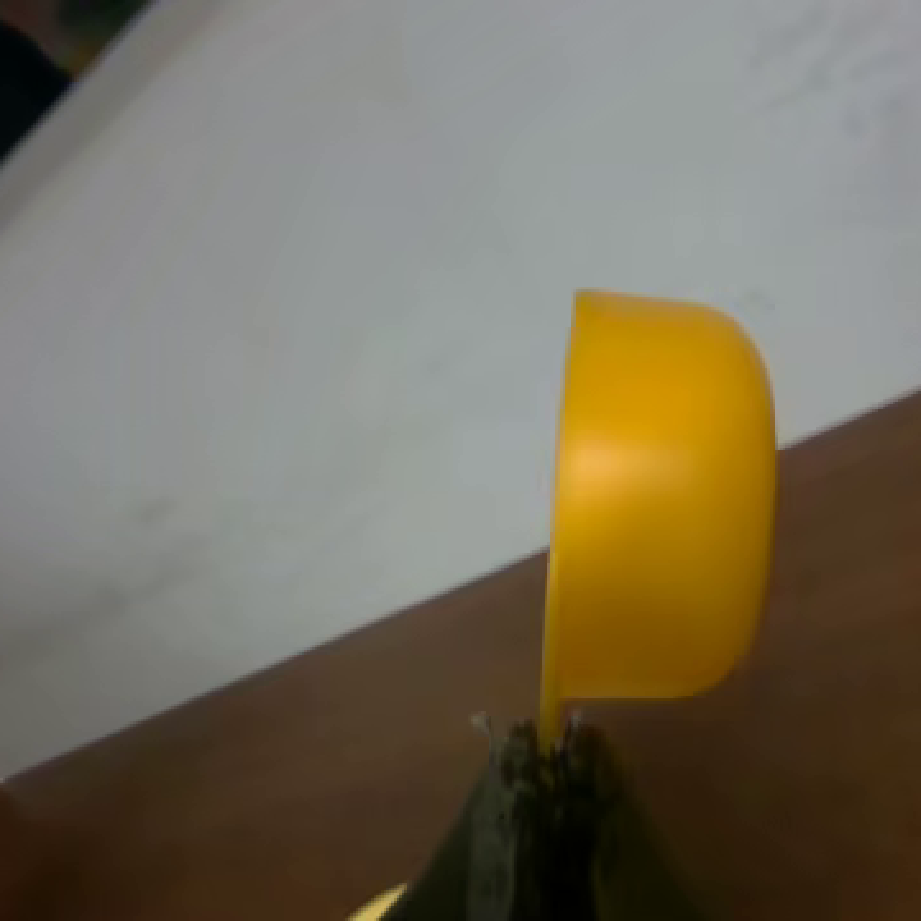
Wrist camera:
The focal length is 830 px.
Please check if the yellow scoop at (663,484)'s width goes beyond 0.061 m.
Nope.
